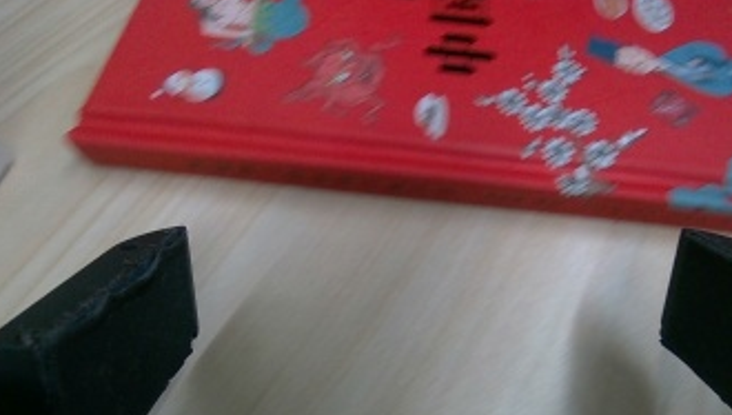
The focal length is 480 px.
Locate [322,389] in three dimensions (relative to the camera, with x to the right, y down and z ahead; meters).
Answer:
(-0.009, 0.037, 0.098)

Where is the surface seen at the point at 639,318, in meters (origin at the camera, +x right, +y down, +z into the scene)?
(0.061, 0.025, 0.104)

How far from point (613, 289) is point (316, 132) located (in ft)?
0.257

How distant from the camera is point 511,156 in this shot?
0.112 meters

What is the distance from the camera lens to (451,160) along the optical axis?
11.2 centimetres

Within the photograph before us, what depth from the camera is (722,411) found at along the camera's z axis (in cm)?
9.4

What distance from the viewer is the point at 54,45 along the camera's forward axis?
0.146 meters

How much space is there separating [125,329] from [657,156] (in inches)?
4.52

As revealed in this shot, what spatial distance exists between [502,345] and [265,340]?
0.051 m

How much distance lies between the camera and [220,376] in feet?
0.328

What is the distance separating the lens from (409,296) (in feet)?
0.352

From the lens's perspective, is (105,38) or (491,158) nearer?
(491,158)

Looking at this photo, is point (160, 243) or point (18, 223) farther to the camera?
point (18, 223)

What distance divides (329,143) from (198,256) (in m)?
0.040

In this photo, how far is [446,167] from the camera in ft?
0.365

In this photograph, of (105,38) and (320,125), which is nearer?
(320,125)

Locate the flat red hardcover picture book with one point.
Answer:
(493, 67)

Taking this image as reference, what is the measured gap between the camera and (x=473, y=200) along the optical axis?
11.6 cm
